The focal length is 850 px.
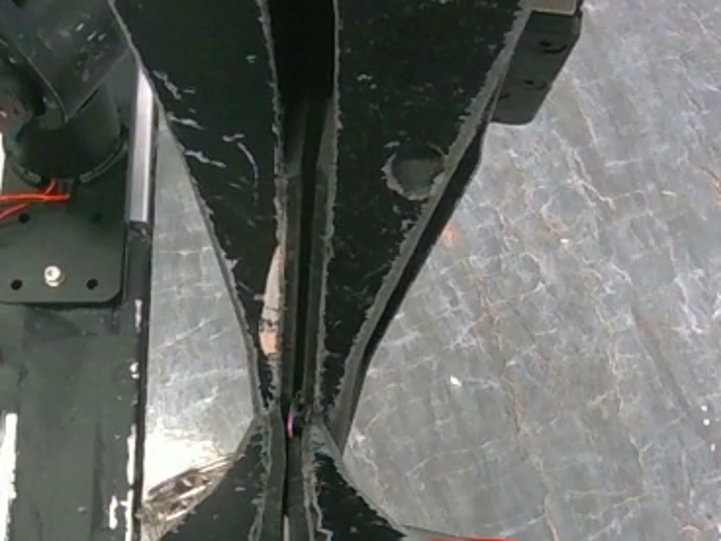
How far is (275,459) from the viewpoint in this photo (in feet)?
0.382

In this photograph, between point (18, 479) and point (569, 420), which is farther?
point (569, 420)

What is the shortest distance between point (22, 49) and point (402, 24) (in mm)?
298

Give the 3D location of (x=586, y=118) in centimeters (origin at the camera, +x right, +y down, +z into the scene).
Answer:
(13.4, -8.9, 52.4)

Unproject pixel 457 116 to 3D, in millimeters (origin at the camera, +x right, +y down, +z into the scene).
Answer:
(11, -18, 105)

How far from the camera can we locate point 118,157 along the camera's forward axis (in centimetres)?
46.8

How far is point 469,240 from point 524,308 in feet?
0.161

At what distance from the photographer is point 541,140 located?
51.5 cm

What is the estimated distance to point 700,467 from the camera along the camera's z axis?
1.431 ft

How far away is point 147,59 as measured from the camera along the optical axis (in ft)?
0.337

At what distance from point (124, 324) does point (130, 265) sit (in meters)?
0.034

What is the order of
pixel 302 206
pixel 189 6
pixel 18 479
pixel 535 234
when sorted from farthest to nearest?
1. pixel 535 234
2. pixel 18 479
3. pixel 302 206
4. pixel 189 6

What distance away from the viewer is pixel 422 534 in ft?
1.327

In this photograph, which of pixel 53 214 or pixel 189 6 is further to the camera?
pixel 53 214

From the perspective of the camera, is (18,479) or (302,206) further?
(18,479)

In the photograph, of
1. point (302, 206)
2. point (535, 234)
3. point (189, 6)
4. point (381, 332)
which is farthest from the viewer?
point (535, 234)

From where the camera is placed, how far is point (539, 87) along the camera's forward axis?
15.7cm

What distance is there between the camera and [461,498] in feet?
1.369

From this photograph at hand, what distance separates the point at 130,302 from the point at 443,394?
172 millimetres

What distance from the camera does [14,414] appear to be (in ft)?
1.345

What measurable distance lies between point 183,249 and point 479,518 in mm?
211

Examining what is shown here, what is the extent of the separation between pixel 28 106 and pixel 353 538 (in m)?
0.330

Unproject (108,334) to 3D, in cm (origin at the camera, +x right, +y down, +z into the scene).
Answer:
(-13.3, 3.4, 43.6)
